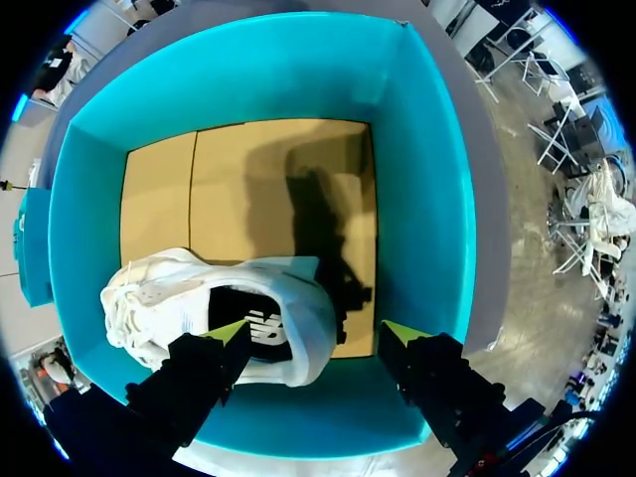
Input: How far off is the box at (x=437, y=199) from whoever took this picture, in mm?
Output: Around 101 millimeters
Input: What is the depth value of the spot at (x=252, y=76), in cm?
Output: Around 13.6 centimeters
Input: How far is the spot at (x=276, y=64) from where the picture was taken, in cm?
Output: Around 12.4 centimeters
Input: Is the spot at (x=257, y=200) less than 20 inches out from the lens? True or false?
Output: True
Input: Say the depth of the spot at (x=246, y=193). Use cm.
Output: Around 21.4 centimeters
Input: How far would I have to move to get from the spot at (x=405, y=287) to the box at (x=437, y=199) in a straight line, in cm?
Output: Around 7.4 centimeters
